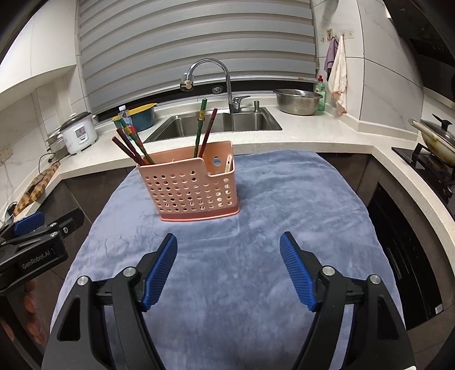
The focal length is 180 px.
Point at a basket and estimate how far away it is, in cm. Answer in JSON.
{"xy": [193, 189], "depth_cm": 32.9}
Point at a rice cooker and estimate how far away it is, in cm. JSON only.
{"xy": [86, 133], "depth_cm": 78.3}
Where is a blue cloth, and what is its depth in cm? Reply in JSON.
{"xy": [229, 308], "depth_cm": 22.1}
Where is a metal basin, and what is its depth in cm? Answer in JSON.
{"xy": [182, 125], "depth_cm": 99.7}
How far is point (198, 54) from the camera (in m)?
0.823
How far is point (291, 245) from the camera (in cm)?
9.9
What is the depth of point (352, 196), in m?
0.380
